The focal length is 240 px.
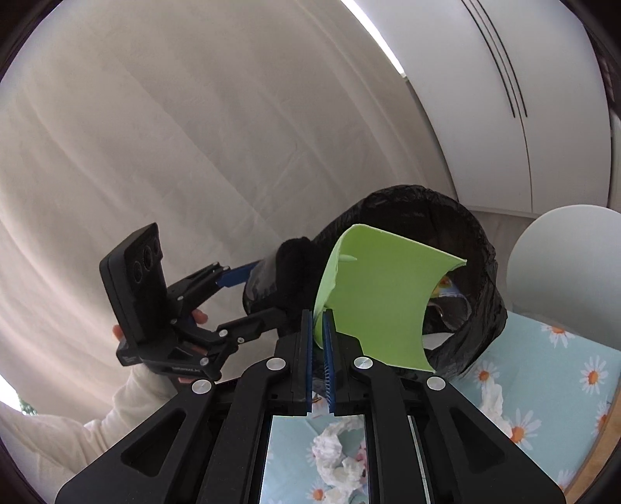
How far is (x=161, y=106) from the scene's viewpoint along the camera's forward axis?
413mm

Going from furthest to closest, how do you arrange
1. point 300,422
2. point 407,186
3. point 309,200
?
point 309,200, point 300,422, point 407,186

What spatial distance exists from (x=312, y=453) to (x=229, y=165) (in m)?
0.640

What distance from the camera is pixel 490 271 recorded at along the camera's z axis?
142 mm

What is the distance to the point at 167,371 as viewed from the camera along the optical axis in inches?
5.66

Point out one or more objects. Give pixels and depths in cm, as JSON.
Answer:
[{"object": "curled green sheet", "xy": [380, 306], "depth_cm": 13.5}]

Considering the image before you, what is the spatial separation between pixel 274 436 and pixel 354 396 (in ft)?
1.322

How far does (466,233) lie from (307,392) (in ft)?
0.769

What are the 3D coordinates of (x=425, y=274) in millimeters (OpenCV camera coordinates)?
(72, 10, 135)

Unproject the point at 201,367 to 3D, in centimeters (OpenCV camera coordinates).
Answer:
(-7.3, 7.4, 13.6)

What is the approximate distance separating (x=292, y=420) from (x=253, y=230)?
464mm

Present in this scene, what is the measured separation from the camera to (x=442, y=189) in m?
1.152

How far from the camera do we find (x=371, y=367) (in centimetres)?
7.4

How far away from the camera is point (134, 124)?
387 mm

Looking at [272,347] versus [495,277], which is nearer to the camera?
[495,277]

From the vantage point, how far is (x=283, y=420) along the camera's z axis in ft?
1.184

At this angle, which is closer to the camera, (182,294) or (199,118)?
(182,294)

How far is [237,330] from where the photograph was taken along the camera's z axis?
16.8cm
